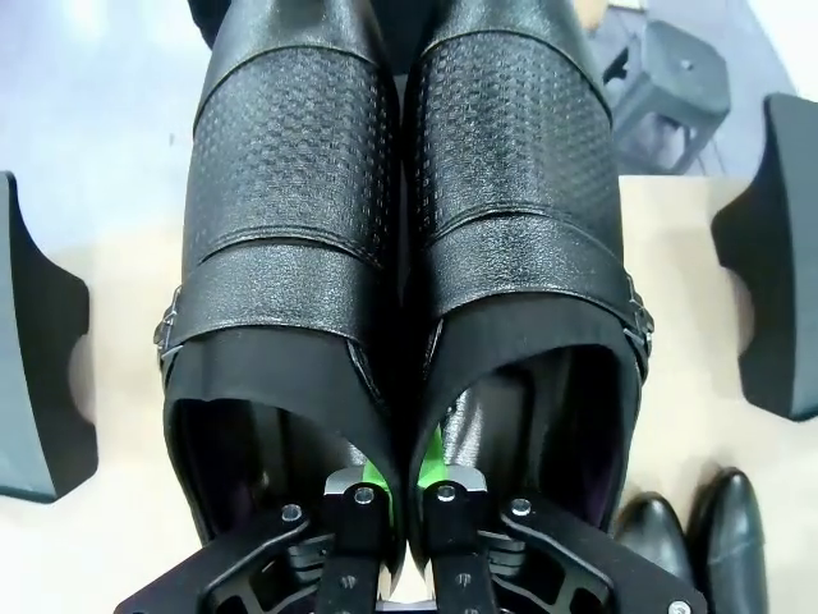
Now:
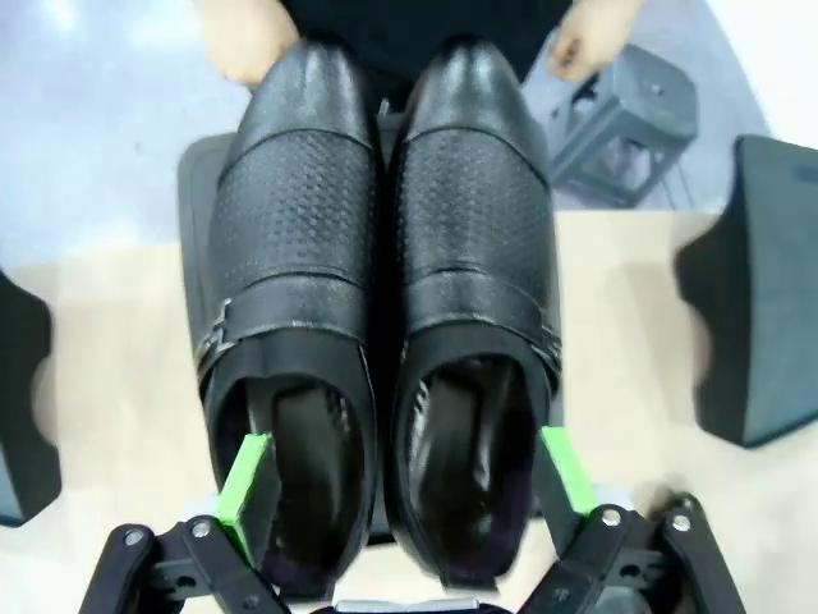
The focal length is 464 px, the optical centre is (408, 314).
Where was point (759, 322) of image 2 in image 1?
[802, 286]
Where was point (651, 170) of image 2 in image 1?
[685, 148]
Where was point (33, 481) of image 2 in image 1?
[67, 460]
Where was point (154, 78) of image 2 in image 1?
[183, 72]
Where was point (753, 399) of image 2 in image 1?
[798, 366]
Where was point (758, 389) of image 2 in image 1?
[803, 355]
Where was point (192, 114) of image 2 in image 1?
hidden
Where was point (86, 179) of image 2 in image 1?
[119, 174]
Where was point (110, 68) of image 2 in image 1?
[139, 64]
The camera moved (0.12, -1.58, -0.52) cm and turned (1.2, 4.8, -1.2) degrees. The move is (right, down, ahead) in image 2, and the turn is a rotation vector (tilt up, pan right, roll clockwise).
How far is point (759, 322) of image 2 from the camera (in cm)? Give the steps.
Match in image 1: (802, 286)
Lens distortion: too large to triangulate
Depth by eye: about 28.0 cm
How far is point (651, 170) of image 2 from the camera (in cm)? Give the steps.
Match in image 1: (685, 148)
Lens distortion: too large to triangulate
Depth by eye: about 105.7 cm
